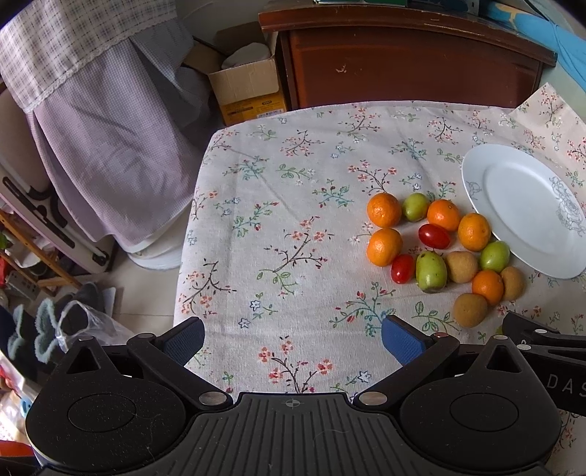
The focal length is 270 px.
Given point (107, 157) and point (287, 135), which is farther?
point (107, 157)

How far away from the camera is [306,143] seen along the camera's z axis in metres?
0.329

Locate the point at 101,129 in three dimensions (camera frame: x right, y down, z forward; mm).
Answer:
(-328, -210, 344)

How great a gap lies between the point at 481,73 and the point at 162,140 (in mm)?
543

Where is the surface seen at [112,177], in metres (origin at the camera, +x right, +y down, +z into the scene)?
(-0.341, -0.141, 0.417)

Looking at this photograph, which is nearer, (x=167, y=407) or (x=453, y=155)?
(x=167, y=407)

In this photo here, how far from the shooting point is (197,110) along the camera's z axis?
440mm

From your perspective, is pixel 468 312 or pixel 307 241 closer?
pixel 468 312

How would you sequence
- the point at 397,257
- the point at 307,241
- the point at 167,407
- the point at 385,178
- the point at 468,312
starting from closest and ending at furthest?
the point at 167,407 → the point at 468,312 → the point at 397,257 → the point at 307,241 → the point at 385,178

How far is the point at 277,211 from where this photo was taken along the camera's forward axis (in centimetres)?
27.1

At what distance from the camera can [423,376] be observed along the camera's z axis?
0.224 ft

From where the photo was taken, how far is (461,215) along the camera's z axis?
0.784 ft

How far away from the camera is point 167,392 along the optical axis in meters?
0.059

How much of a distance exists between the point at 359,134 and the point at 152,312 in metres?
0.587

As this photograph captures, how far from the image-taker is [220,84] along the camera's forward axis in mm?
416

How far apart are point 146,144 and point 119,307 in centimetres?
44.2

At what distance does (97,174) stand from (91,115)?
0.120 meters

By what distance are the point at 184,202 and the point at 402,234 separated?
440 millimetres

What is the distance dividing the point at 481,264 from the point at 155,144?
19.78 inches

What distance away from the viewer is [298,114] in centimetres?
35.7

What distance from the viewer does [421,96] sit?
0.334 m

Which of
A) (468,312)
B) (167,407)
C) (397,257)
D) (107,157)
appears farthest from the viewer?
(107,157)

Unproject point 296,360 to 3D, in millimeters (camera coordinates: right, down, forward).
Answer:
(2, 78, 189)
